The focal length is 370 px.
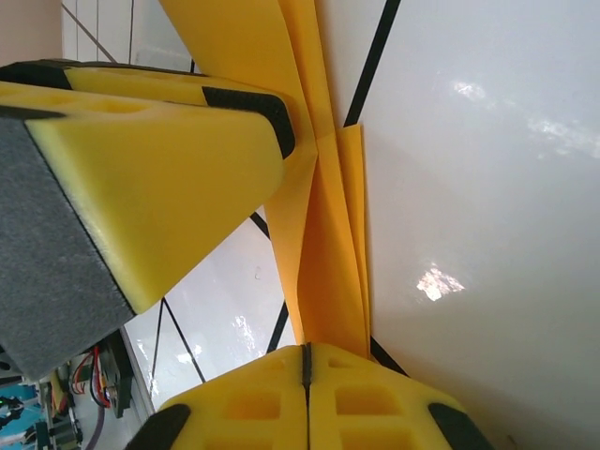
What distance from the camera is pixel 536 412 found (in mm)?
63

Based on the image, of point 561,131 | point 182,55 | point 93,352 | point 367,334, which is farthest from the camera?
point 93,352

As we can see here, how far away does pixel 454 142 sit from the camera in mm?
70

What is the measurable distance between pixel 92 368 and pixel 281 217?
0.350 meters

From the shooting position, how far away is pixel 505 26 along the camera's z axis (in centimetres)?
6.1

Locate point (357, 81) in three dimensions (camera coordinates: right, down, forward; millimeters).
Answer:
(14, -35, 87)

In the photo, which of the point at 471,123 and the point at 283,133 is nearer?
the point at 471,123

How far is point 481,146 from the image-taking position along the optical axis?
0.217 feet

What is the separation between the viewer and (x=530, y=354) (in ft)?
0.206

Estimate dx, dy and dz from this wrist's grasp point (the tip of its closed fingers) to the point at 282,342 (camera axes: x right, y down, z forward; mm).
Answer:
(-8, 3, 30)

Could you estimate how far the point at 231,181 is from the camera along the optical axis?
0.072 m

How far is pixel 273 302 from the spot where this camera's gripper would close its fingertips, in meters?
0.035

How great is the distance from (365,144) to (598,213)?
1.87 inches

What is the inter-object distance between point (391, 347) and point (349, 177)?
4.2 centimetres

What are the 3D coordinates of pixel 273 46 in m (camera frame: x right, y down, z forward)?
(-0.007, -0.048, 0.097)

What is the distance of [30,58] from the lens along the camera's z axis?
46.9 centimetres

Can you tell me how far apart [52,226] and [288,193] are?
0.058 m

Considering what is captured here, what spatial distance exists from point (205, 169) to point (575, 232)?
6.2cm

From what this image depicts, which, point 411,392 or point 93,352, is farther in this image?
point 93,352

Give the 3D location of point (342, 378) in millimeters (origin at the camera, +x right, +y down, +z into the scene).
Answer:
(8, 29, 72)

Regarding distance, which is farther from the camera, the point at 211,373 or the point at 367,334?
the point at 211,373

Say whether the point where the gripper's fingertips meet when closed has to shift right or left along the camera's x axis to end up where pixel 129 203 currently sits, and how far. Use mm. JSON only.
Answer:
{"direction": "left", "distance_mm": 30}

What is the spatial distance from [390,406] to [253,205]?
1.82 inches

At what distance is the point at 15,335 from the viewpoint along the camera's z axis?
70 mm

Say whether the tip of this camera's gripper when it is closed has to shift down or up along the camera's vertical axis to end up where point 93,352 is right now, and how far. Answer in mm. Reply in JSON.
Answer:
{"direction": "down", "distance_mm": 87}

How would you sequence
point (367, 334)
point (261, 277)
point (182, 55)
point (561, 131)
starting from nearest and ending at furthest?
point (561, 131) < point (367, 334) < point (261, 277) < point (182, 55)

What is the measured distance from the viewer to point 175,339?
211 mm
